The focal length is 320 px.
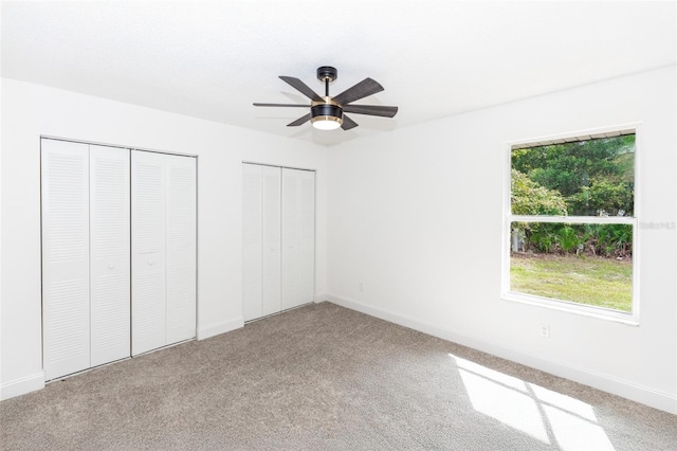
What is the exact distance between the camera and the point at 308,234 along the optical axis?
4812 millimetres

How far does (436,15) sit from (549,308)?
2575 mm

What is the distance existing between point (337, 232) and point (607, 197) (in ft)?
10.3

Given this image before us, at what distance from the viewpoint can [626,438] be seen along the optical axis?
2027mm

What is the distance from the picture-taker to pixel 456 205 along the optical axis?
346 centimetres

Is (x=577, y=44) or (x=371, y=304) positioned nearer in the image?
(x=577, y=44)

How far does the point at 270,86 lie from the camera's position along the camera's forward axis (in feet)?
8.63

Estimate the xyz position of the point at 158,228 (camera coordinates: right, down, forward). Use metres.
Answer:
(-1.86, 0.03, 3.29)

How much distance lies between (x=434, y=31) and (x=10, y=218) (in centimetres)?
333

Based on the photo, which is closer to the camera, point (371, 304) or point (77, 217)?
point (77, 217)

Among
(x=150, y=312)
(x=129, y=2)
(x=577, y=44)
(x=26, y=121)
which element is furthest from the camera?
(x=150, y=312)

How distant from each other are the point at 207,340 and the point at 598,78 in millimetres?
4383

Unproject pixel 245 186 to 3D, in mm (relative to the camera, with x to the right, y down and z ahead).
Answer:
(-1164, -486, 4016)

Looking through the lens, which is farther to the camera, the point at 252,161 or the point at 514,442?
the point at 252,161

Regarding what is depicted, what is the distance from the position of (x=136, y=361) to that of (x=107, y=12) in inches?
113

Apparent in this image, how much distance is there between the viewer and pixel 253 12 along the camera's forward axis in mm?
1681

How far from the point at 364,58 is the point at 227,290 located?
2945 mm

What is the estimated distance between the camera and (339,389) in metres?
2.59

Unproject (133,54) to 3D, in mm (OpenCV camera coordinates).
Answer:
(-1360, -1135, 2121)

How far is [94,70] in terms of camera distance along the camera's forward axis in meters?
2.35

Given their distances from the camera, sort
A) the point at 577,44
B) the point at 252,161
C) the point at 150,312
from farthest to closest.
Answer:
the point at 252,161, the point at 150,312, the point at 577,44

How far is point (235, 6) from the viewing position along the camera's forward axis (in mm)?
1641

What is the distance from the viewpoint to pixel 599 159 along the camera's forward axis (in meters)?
2.71
